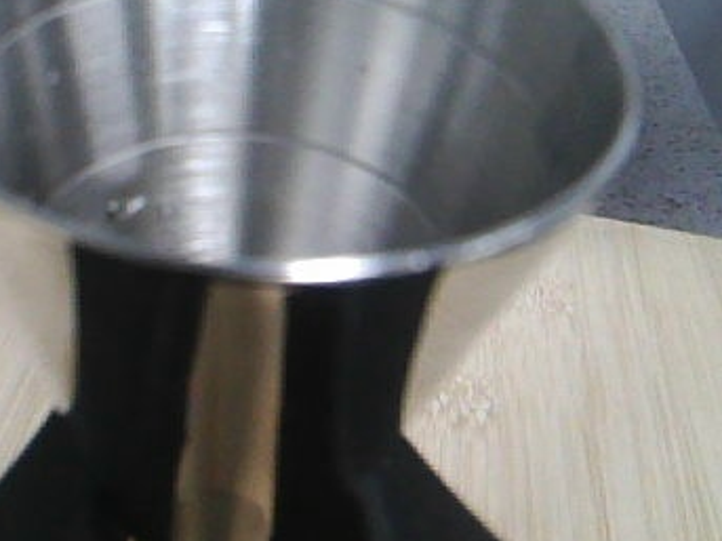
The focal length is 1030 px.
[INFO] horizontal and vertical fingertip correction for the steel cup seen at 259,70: 0.4 cm right and 4.5 cm up
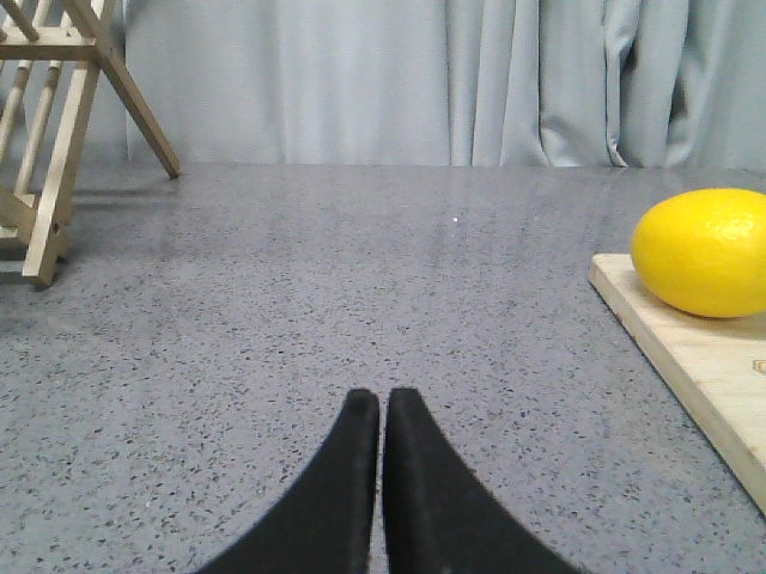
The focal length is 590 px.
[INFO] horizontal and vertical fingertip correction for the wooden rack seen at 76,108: 20.9 cm left and 2.8 cm up
